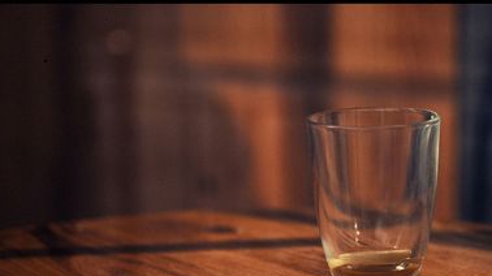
The overall length of the glass rim works out to 0.064 m.
The estimated depth of the glass rim from the camera is 0.660 m.
